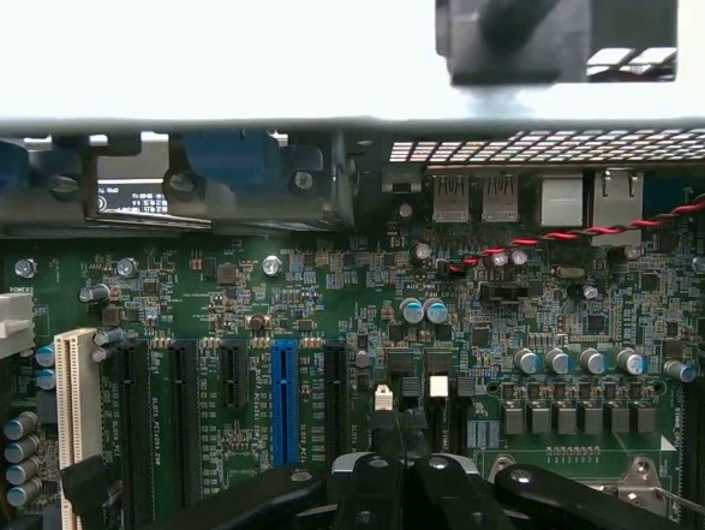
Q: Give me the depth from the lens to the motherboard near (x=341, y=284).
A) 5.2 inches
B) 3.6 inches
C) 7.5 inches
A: C) 7.5 inches
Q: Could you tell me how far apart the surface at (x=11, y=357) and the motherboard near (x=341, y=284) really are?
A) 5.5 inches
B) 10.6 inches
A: A) 5.5 inches
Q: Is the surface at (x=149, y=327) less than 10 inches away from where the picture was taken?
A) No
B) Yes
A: B) Yes
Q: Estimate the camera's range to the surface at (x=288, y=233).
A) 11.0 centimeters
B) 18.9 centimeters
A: B) 18.9 centimeters
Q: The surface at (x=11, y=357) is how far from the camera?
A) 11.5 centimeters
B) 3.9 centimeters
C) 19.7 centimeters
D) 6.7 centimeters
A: C) 19.7 centimeters
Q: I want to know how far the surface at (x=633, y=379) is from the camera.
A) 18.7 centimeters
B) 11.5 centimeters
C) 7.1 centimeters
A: A) 18.7 centimeters
